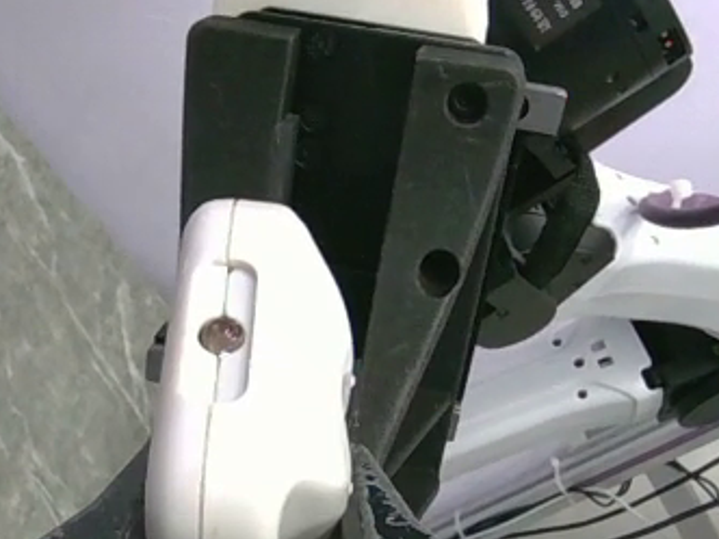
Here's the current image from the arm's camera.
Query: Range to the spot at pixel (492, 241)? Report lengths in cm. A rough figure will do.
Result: Approximately 21 cm
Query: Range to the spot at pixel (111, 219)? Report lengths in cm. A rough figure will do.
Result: Approximately 81 cm
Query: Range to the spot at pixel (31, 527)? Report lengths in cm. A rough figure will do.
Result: Approximately 53 cm
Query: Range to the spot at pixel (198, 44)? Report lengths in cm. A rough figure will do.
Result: Approximately 18 cm
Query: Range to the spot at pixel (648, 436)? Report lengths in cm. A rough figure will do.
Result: Approximately 83 cm
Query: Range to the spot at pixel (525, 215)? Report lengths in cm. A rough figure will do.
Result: Approximately 31 cm
